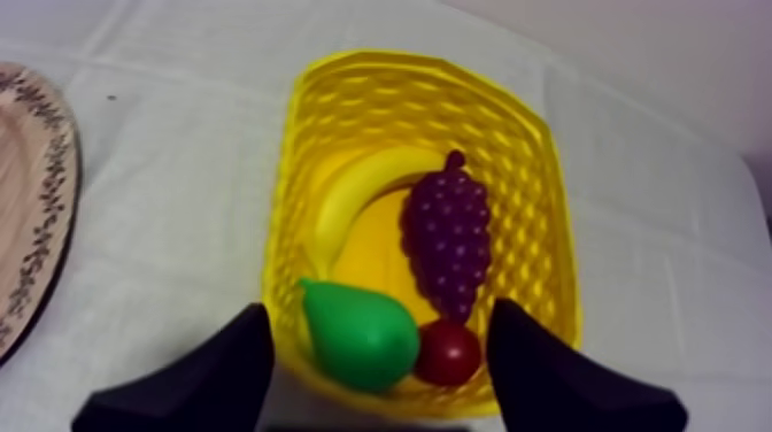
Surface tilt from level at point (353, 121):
79°
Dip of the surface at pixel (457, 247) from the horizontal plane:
20°
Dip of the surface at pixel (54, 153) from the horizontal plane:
8°
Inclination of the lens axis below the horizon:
61°
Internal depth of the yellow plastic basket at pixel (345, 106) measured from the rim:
0.11 m
